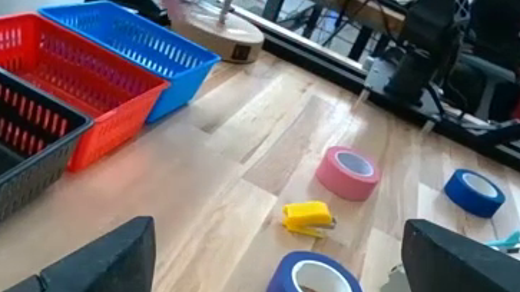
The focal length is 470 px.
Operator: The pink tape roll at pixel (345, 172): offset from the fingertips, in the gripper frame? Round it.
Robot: Shift 0.09 meters to the right, 0.10 meters down and 0.33 meters forward.
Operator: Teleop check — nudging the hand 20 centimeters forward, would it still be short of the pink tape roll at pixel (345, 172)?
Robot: yep
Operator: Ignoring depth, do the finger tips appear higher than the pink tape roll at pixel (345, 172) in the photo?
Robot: Nope.
